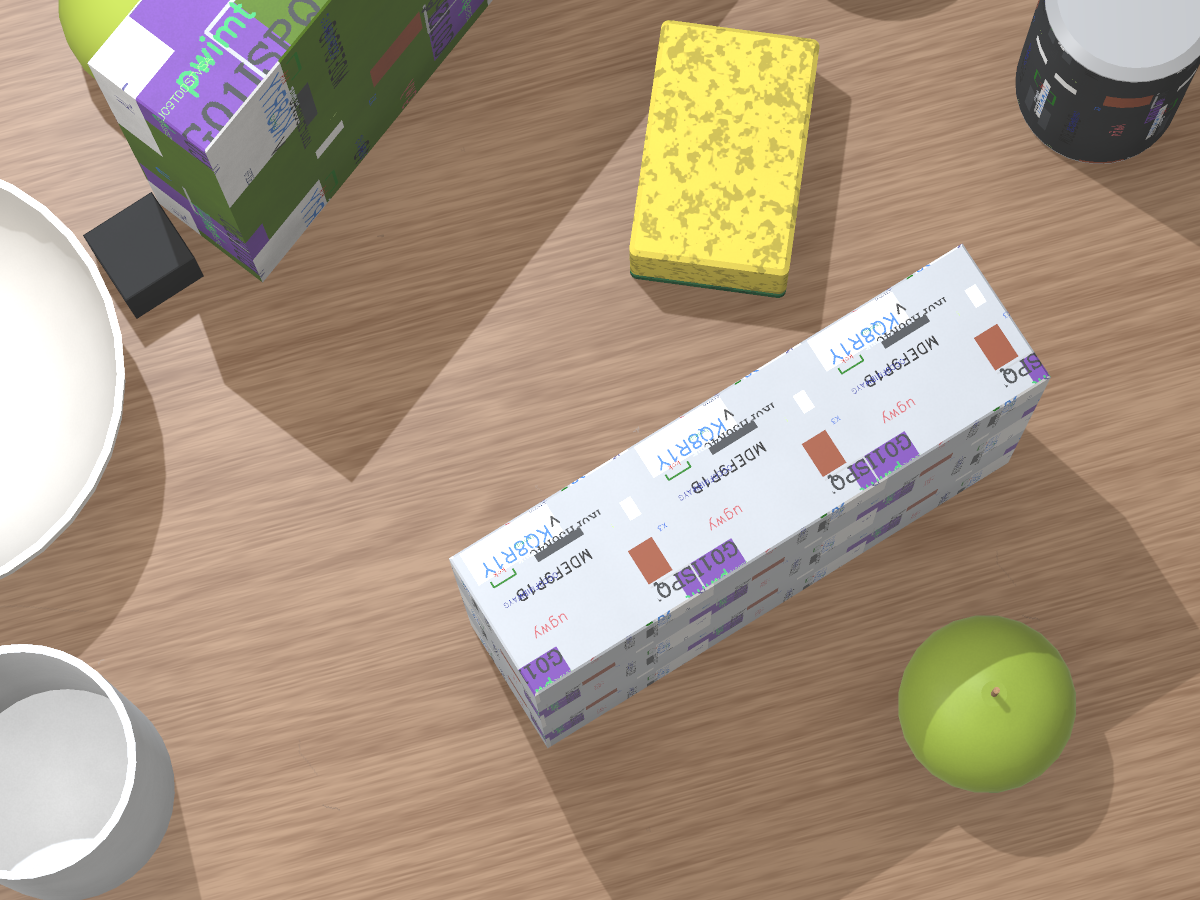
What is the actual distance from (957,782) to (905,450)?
0.538ft

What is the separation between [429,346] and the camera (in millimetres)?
1473

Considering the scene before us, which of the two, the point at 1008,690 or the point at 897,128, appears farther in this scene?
the point at 897,128

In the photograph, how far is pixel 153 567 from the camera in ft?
4.784

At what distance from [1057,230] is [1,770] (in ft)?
1.536

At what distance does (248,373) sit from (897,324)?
0.971 feet

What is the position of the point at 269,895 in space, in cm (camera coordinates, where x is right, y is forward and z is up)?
(-12.8, 143.3, -17.2)

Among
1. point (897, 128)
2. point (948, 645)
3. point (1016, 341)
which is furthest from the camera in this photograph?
point (897, 128)

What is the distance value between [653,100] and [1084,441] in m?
0.217

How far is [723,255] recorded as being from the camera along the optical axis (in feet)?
4.714

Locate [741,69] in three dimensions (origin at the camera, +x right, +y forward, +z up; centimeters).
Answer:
(5.5, 145.1, 14.9)

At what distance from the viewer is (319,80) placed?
4.446 ft

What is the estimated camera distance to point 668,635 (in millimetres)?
1342

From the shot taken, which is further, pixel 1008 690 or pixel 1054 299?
pixel 1054 299

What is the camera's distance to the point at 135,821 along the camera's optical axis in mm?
1363

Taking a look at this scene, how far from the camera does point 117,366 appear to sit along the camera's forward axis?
1407 mm

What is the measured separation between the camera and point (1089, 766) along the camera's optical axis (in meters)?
1.438
